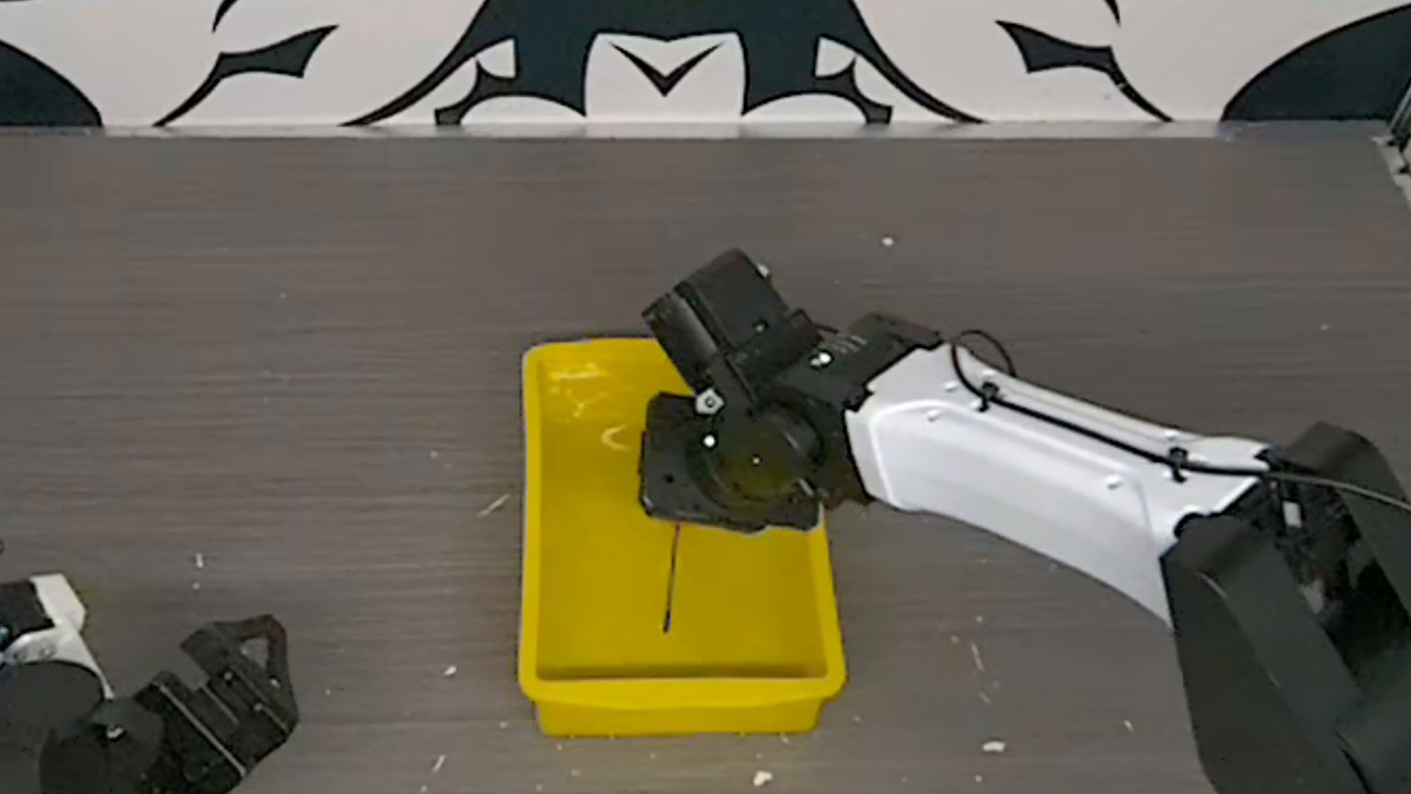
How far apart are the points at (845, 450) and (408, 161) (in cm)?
63.9
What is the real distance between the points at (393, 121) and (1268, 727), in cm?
88.4
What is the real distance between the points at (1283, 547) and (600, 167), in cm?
74.9
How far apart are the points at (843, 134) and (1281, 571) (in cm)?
78.3
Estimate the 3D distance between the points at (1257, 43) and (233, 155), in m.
0.80
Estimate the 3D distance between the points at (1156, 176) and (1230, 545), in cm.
77.6
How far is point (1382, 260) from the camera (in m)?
1.20
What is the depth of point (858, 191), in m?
1.26
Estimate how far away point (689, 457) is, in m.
0.89
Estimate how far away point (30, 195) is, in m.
1.23
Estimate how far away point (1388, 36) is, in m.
1.21
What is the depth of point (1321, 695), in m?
0.54
